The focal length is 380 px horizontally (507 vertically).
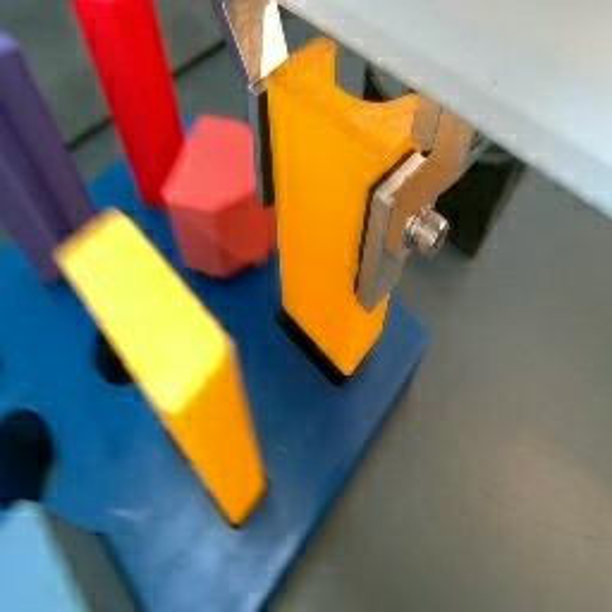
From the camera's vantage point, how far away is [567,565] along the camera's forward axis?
0.206 meters

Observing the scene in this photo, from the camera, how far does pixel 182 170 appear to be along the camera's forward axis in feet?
0.640

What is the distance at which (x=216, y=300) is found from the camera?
8.72 inches

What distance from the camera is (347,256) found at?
139 millimetres

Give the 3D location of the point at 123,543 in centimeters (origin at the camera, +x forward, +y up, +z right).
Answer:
(16.7, -7.9, -7.9)

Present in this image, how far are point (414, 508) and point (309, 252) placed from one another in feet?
0.453

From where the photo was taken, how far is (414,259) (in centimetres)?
29.7

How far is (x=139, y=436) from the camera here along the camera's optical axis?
0.615 ft

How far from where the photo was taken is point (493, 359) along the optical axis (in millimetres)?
259

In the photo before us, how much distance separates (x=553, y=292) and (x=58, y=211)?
0.335 m

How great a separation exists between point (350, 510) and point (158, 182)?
0.632 feet

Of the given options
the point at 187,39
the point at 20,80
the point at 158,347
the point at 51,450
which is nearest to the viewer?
the point at 158,347

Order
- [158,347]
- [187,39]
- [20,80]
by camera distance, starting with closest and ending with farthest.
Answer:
1. [158,347]
2. [20,80]
3. [187,39]

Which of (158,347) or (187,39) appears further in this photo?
(187,39)

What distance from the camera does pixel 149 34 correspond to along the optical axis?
7.56 inches

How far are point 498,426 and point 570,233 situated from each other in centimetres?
15.9

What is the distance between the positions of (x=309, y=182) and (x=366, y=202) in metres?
0.026

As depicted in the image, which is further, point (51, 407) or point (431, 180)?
point (51, 407)

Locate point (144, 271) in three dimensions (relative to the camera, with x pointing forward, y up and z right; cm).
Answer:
(10.4, 0.8, -4.3)

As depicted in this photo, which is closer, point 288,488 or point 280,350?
point 288,488

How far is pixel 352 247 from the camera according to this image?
0.134 metres

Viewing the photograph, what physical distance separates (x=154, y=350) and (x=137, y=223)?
0.176m

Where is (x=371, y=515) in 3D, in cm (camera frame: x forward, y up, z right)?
(21.7, -9.0, 4.2)
